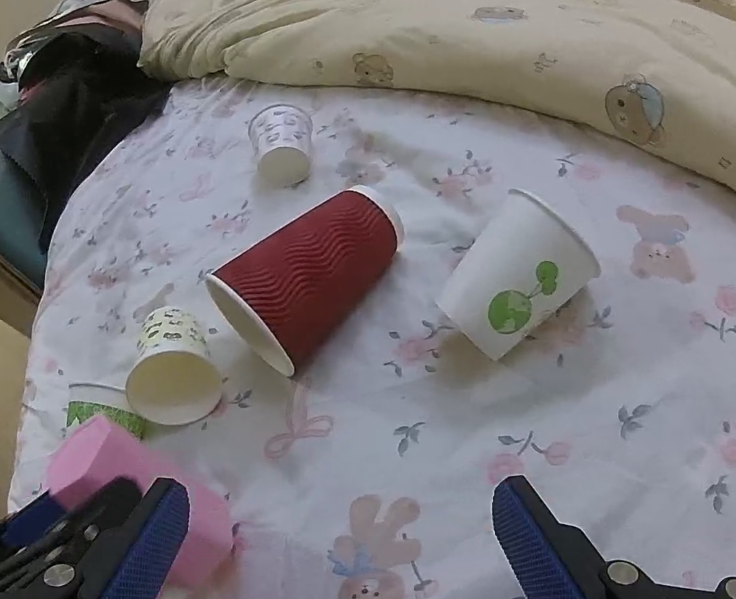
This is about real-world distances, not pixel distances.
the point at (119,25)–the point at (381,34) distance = 0.986 m.
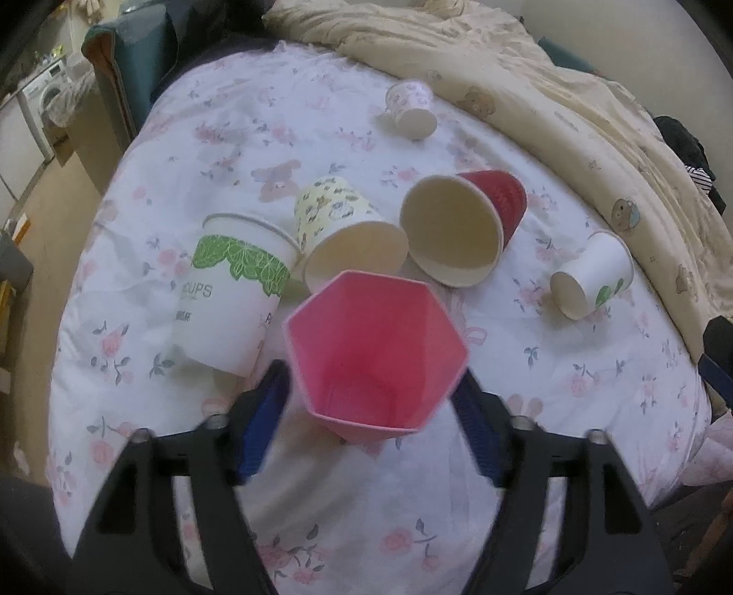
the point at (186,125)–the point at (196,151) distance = 0.070 m.
